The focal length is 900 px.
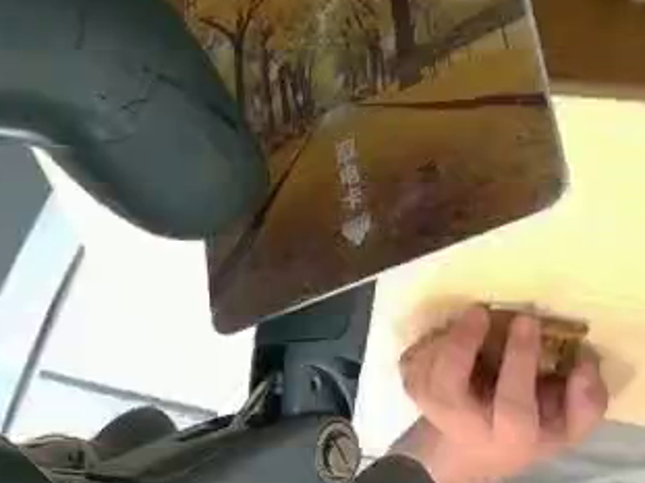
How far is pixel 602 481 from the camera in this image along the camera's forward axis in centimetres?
82.8

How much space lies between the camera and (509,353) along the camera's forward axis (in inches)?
19.97

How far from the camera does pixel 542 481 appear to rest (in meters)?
0.863

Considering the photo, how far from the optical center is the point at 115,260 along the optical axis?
0.573 meters

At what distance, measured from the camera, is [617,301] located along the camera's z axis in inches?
18.37

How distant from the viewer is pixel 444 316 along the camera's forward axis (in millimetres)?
535

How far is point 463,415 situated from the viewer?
1.748 feet
